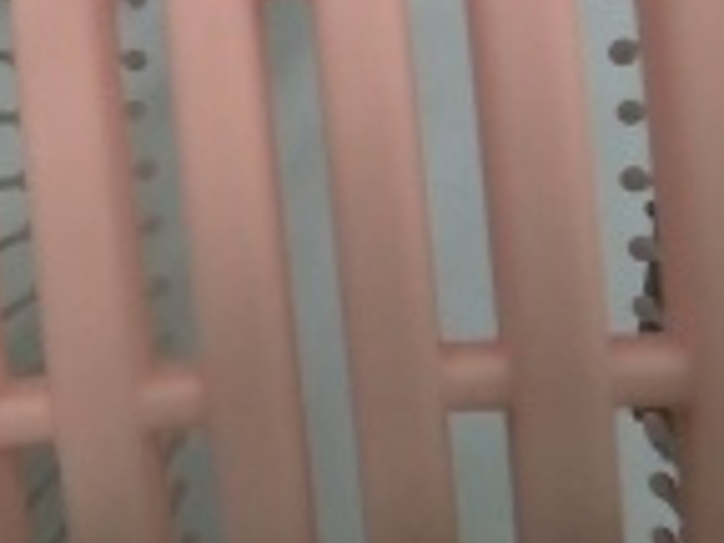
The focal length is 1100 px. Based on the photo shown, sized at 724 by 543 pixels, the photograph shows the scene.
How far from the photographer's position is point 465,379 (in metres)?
0.065

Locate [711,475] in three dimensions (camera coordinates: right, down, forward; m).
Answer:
(0.019, 0.011, 0.068)

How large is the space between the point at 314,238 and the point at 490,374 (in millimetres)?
96

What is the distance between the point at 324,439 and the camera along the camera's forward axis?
15.1cm

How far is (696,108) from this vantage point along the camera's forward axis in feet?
0.219

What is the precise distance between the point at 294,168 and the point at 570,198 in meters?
0.099

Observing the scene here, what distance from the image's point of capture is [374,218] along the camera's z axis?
0.065 meters

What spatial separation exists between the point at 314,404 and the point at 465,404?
8.8cm

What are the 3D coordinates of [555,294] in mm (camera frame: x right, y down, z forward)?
(10, 1, 65)

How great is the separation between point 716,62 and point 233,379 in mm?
33

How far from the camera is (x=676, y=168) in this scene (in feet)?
0.220

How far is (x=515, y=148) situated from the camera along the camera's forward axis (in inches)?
2.59

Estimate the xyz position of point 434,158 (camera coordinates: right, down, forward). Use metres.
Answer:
(0.010, -0.017, 0.169)

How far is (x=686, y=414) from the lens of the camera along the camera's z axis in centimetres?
6.8

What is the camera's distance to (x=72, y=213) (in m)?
0.064

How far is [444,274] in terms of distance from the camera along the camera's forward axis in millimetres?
166
